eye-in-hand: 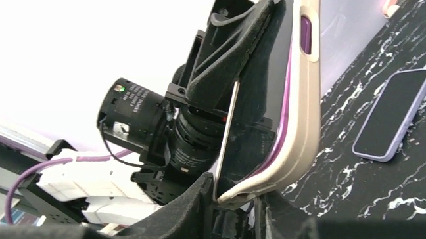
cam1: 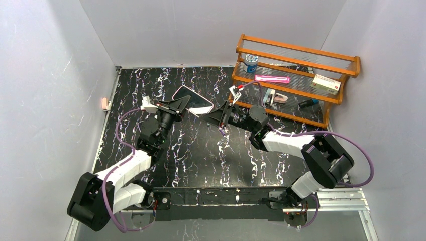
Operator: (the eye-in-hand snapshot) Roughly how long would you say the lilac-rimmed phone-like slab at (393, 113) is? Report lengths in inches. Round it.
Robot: Approx. 6 inches
